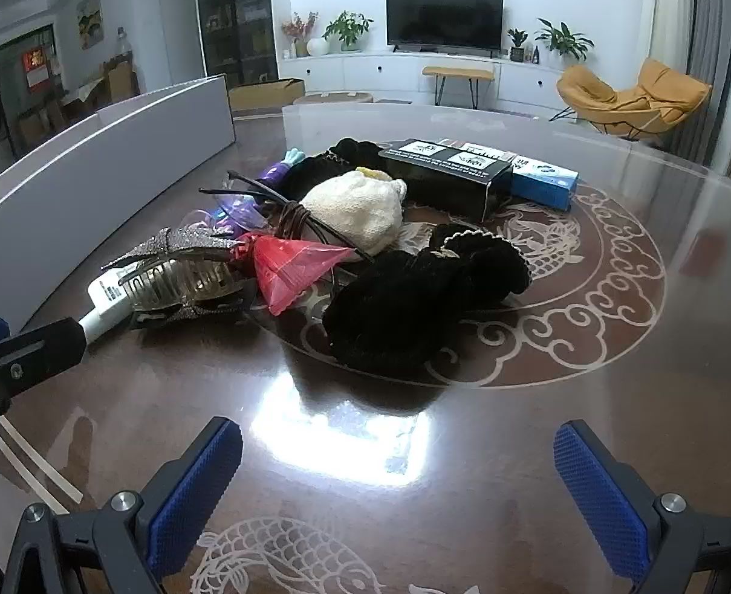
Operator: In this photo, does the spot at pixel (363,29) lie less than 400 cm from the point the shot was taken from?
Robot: Yes
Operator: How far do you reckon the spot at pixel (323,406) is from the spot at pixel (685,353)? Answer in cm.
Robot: 21.6 cm
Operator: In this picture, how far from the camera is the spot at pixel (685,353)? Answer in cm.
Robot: 16.3 cm
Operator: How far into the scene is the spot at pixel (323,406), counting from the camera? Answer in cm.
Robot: 16.5 cm
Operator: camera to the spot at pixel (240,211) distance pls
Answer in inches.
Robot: 9.9 in
